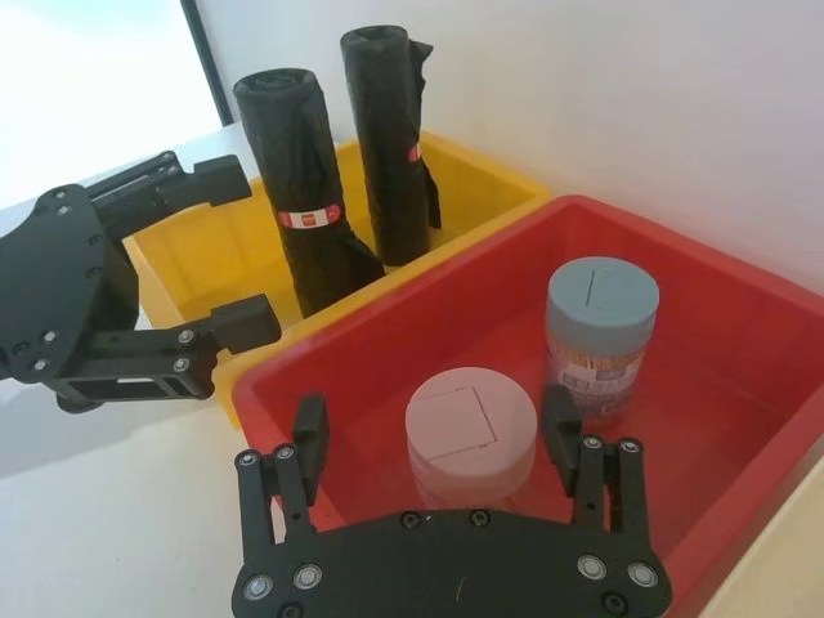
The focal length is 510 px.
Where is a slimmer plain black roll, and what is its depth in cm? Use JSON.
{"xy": [281, 102], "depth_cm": 22.7}
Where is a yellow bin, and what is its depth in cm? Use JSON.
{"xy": [204, 258], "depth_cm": 36.4}
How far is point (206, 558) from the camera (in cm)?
24.6
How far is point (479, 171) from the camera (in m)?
0.356
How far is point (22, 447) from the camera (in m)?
0.307
